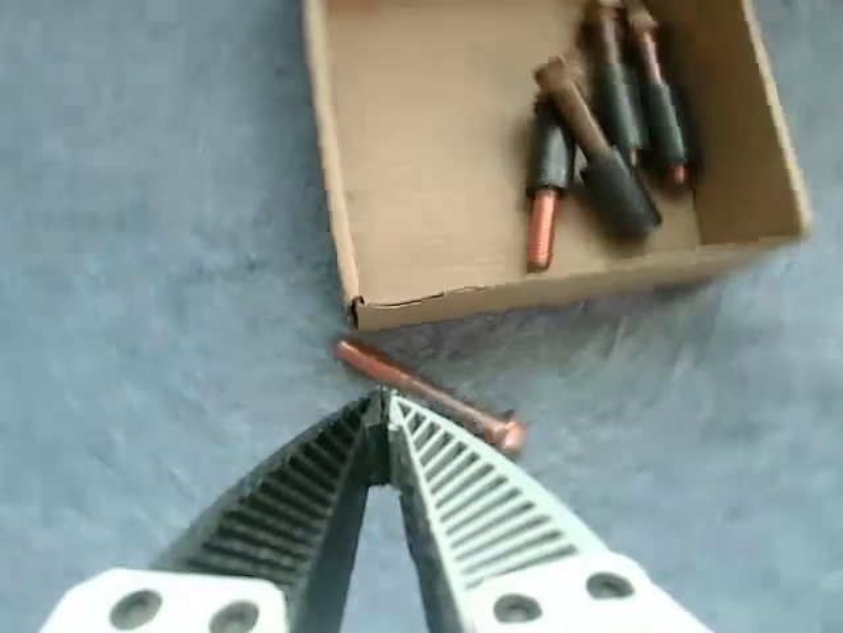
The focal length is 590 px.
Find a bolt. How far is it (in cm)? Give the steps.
Pixel: (430, 393)
Opposite edges: (342, 340), (523, 441)
Size in pixels = √((523 − 342)² + (441 − 340)²) = 207 px
Real size ≈ 7.8 cm
Depth = focal length × real size / size in pixels = 590 × 7.8 / 207 = 22.2 cm
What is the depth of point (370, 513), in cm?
21.5
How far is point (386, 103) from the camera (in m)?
0.249
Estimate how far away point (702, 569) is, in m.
0.211
